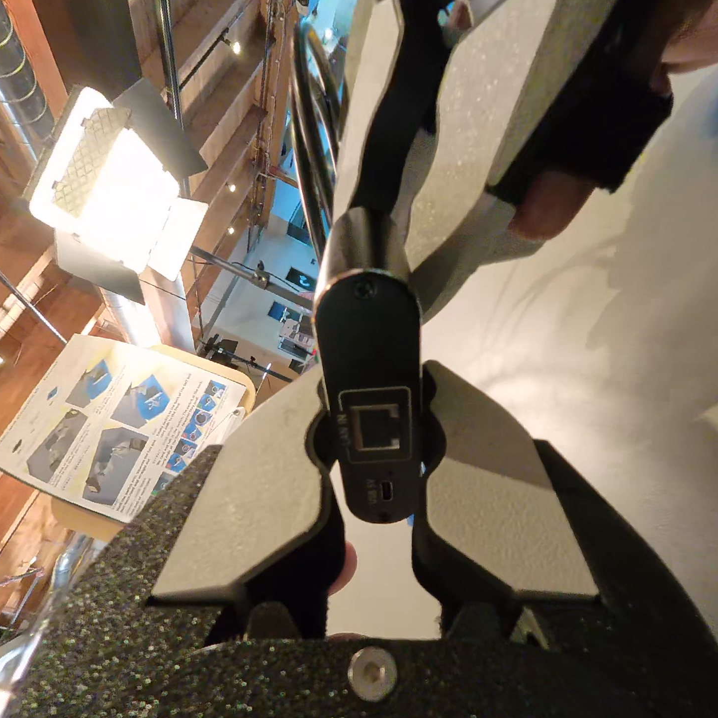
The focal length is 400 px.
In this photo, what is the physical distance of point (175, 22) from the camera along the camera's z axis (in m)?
4.62

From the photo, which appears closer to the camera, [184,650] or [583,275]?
[184,650]

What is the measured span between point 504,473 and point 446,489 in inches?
0.54

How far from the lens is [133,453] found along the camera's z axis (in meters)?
0.69

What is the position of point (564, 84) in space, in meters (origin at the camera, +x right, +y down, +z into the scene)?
(0.045, -0.058, 0.091)

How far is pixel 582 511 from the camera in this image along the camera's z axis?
0.07 metres

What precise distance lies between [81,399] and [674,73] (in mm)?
874

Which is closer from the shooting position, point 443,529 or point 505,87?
point 443,529

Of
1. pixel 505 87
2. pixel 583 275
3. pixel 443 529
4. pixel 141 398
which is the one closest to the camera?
pixel 443 529

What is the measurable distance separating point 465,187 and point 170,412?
0.72 meters

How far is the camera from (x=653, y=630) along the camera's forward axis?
2.04 inches

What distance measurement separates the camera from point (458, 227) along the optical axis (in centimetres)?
11.4

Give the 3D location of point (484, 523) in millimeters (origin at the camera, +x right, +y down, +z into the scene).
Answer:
(23, 31, 69)

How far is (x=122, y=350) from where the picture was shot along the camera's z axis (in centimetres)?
77.2

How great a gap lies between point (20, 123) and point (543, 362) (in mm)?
3009

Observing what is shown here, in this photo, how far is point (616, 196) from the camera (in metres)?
0.21

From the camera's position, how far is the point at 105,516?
0.65m

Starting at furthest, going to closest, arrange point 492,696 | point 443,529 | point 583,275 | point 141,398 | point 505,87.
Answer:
point 141,398, point 583,275, point 505,87, point 443,529, point 492,696

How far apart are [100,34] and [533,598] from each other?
10.206ft

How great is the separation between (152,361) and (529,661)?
80.9 centimetres

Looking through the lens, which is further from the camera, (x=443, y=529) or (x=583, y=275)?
(x=583, y=275)

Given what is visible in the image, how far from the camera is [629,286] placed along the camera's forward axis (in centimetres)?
16.5

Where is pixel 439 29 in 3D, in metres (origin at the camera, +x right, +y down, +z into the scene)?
(0.024, -0.096, 0.129)
